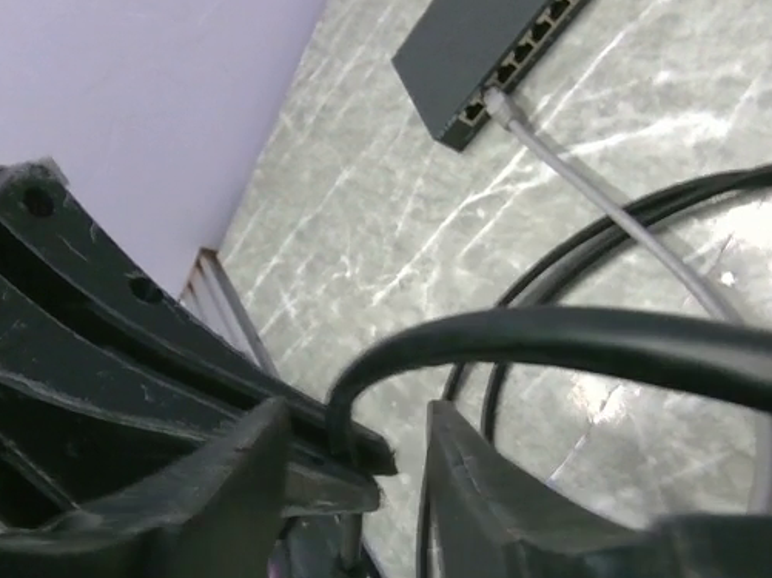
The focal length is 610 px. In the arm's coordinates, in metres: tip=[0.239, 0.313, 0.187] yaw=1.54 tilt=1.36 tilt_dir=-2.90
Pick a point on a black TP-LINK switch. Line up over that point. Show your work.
Black TP-LINK switch: pixel (490, 25)
Going straight down, the gripper lands at: (696, 473)
Error right in the image: about -0.059 m
Error up in the image: about 0.271 m
Image right, in the arm's axes = (cos(yaw), sin(yaw)) = (cos(1.54), sin(1.54)) = (0.031, 1.000)
Image up, in the arm's axes = (-sin(yaw), cos(yaw)) = (-1.000, 0.031)
Move = error right * image right + error up * image up = -0.059 * (0.031, 1.000) + 0.271 * (-1.000, 0.031) = (-0.273, -0.051) m
Target = tip + move = (0.239, 0.313) + (-0.273, -0.051) = (-0.034, 0.262) m
Distance to move = sqrt((-0.273)^2 + (-0.051)^2) = 0.278 m
Already lined up (within 0.02 m)? 0.278 >= 0.02, so no
